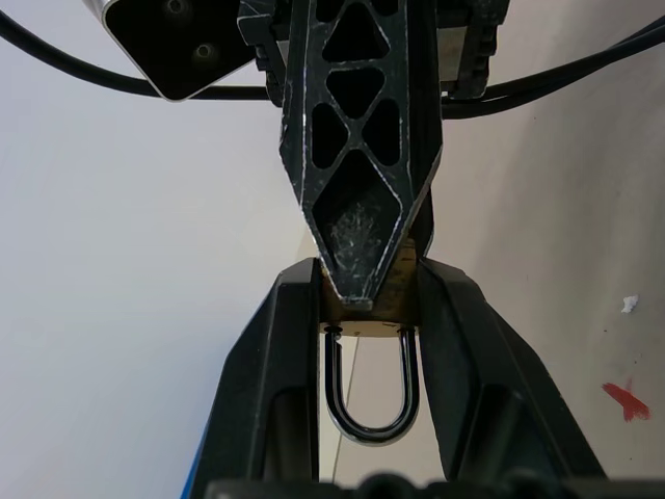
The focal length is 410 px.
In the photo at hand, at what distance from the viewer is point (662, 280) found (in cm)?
13.4

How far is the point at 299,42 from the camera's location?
7.6 centimetres

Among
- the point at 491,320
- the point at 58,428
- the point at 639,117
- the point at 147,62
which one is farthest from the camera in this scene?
the point at 58,428

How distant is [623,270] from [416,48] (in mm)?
128

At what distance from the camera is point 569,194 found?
7.50 inches

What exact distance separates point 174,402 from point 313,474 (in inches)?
24.07

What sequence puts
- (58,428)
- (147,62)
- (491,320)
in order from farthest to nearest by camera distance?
(58,428), (147,62), (491,320)

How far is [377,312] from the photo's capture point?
0.080 m

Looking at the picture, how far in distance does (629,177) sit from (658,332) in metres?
0.067

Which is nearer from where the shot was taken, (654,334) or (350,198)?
(350,198)

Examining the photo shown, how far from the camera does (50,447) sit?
52.0 cm

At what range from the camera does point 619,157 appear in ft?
0.560

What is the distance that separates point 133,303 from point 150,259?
2.67 inches

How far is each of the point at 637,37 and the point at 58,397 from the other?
2.202 ft

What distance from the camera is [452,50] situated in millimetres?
101

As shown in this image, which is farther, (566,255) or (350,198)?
(566,255)

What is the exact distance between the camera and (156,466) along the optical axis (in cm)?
55.9

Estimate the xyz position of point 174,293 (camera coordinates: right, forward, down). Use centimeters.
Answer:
(-24.4, 63.3, 6.6)

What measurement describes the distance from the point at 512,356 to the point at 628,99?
0.174m

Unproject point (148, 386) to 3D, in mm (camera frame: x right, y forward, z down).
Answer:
(-269, 594, 198)

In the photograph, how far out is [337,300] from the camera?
79 mm

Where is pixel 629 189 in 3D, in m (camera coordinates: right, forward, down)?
(0.118, 0.160, -0.024)

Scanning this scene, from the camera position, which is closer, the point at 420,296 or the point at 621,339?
the point at 420,296
